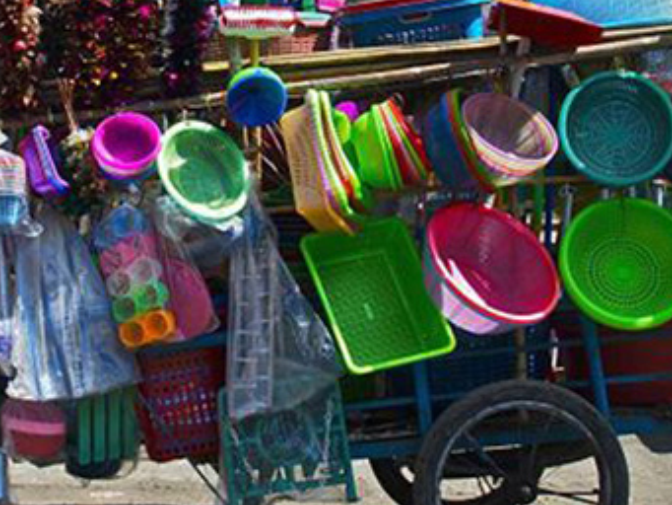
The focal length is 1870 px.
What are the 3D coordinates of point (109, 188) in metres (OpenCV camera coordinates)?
(-0.71, -0.20, 5.87)

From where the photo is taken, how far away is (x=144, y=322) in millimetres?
5783

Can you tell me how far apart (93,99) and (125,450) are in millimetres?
1135

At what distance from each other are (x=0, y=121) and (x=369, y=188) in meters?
1.21

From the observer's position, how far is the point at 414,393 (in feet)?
19.9

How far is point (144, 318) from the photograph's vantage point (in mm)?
5779

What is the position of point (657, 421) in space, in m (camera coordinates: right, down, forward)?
(1.02, 0.54, 6.15)

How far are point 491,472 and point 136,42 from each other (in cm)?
183

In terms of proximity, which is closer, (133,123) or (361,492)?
(133,123)

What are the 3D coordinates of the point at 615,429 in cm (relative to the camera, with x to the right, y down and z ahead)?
(88, 56, 609)

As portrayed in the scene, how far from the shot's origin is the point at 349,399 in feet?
20.1

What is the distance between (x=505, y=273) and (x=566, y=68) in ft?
2.78

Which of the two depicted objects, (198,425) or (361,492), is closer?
(198,425)

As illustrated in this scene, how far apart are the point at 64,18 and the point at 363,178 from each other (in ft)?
3.54

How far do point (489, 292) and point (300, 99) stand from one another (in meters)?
0.87

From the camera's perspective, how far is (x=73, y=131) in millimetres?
5872

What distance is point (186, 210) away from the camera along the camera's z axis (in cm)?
569

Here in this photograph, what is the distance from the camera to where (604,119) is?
602cm

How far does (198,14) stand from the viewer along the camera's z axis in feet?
19.5

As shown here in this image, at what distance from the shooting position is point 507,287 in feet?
19.5
